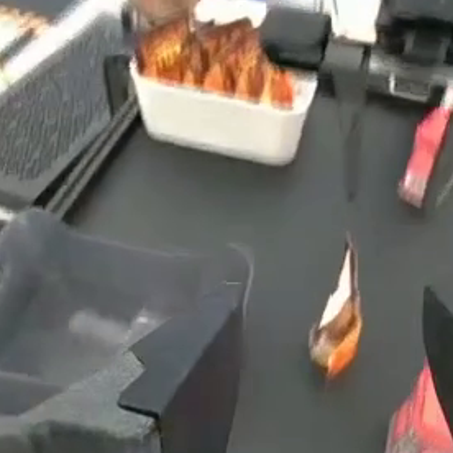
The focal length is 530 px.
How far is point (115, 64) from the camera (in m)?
0.664
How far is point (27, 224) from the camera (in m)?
0.416
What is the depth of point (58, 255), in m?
0.449
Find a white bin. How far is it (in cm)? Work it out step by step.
Position in the image: (222, 110)
Edge pixels: (141, 114), (304, 120)
Span in pixels = √((304 − 141)² + (120 − 114)²) = 163 px
Real span ≈ 18.0 cm
Distance = focal length × real span / span in pixels = 530 × 18.0 / 163 = 58.5 cm
